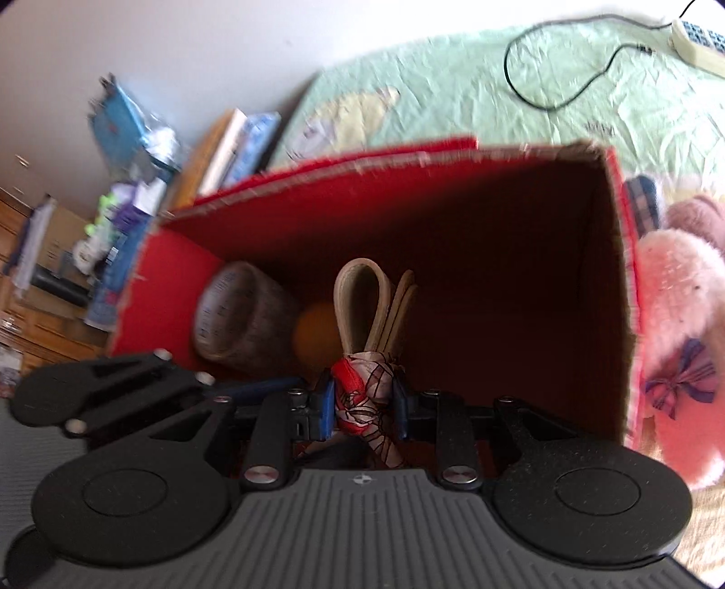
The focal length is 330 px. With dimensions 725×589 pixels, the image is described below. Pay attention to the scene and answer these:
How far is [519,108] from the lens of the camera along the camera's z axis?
0.874 feet

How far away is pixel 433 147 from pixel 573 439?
110mm

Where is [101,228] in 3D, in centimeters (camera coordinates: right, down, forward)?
(-70.3, -17.3, 68.4)

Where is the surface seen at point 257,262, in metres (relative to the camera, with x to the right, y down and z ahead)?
(-0.088, -0.025, 0.266)

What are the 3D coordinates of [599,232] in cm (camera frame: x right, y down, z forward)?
(8.5, -2.2, 10.0)

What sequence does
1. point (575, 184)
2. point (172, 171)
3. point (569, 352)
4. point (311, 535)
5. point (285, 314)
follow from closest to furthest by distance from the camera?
point (311, 535), point (575, 184), point (569, 352), point (285, 314), point (172, 171)

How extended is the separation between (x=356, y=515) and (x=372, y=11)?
0.54 meters

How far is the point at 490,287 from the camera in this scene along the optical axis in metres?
0.20

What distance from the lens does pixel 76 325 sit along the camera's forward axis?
83.6 centimetres

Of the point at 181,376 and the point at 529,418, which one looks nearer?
the point at 529,418

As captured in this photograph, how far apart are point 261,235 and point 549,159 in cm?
17.8

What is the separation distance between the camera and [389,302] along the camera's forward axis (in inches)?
5.43

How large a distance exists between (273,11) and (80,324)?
1.09m

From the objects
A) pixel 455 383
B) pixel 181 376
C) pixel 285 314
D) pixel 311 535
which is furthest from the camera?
pixel 285 314

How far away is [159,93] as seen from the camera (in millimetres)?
540

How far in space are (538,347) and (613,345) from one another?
112 millimetres

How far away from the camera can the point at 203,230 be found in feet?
0.74

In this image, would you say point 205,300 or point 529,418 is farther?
point 205,300

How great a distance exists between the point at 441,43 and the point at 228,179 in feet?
1.22

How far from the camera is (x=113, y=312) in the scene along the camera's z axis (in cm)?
53.6

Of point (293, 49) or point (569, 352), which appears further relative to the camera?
point (293, 49)

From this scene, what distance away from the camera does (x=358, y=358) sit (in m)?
0.13

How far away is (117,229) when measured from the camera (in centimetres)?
66.3
